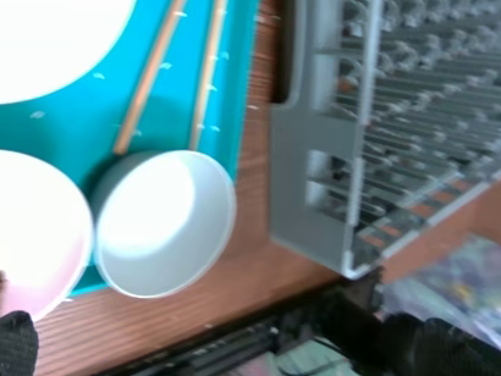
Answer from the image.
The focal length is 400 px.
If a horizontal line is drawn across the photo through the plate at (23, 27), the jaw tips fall below it.
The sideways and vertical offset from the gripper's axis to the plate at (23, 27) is 0.120 meters to the left and 0.058 meters up.
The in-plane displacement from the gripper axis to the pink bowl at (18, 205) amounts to 0.137 meters to the left and 0.050 meters down.
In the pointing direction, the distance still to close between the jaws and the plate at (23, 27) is 0.182 meters.
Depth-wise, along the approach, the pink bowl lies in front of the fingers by 0.158 meters.
